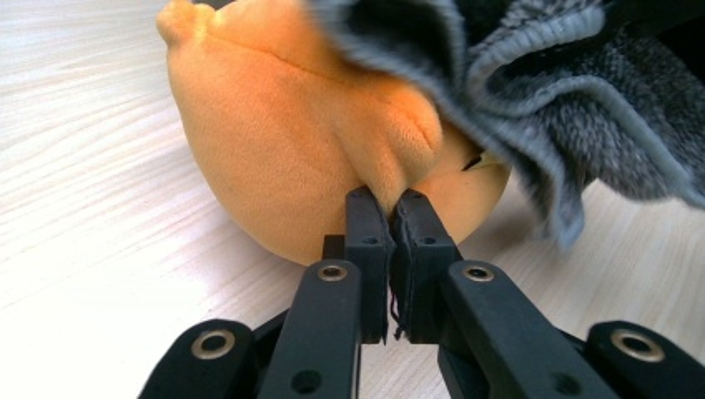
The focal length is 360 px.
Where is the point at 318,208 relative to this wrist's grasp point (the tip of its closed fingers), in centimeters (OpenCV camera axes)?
(-2.0, -0.5, 0.1)

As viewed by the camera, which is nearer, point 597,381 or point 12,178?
point 597,381

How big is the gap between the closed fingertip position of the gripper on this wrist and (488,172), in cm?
4.5

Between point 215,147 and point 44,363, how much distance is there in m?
0.102

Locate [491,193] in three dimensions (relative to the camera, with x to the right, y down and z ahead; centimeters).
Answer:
(5.2, -0.2, 13.6)

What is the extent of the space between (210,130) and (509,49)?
0.093 metres

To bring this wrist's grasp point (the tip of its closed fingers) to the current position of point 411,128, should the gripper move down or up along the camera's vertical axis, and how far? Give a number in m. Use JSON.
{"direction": "up", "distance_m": 0.026}

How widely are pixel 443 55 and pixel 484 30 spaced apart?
0.015m

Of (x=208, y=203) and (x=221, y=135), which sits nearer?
(x=221, y=135)

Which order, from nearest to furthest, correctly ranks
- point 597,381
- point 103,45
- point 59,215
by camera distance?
point 597,381, point 59,215, point 103,45

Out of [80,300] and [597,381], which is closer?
[597,381]

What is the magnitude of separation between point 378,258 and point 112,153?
18.5cm

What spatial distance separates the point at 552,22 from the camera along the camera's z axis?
4.01 inches

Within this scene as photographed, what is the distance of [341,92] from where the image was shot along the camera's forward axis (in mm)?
100

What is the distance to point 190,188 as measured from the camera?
0.191 meters

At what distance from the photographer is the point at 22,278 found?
14.6cm

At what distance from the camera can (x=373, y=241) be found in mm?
81

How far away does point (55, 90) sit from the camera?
22.3 centimetres

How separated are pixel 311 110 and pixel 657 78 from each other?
0.107 m

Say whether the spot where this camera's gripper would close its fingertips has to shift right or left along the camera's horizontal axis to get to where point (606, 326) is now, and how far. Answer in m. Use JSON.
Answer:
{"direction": "right", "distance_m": 0.032}

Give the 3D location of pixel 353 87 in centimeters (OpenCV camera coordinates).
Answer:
(0.0, -3.0, 9.6)

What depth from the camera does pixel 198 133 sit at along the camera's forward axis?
0.376 feet

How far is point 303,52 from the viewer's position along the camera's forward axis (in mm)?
96

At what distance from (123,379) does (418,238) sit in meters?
0.122

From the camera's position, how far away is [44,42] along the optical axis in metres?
0.254

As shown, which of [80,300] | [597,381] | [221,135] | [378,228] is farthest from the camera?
[80,300]

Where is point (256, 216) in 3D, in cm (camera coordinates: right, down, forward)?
(-3.3, 0.6, 12.5)
